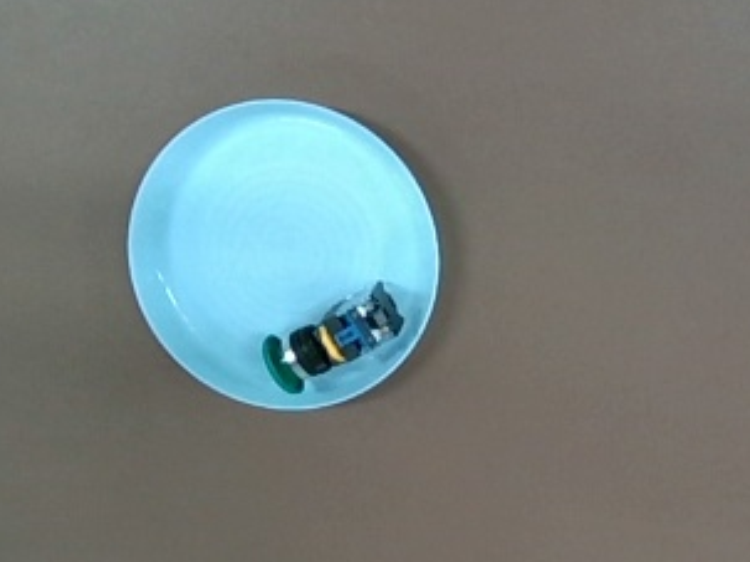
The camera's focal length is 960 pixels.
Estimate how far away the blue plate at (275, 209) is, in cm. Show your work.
True size ≈ 18.5 cm
Opposite edges: (171, 142), (397, 368)
Apparent size = sqrt((397 - 171)^2 + (368 - 142)^2) = 320 px
Distance from the camera = focal length * true size / apparent size = 960 * 18.5 / 320 = 55.5 cm
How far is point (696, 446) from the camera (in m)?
0.586
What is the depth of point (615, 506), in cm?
59.7
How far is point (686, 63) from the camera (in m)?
0.542
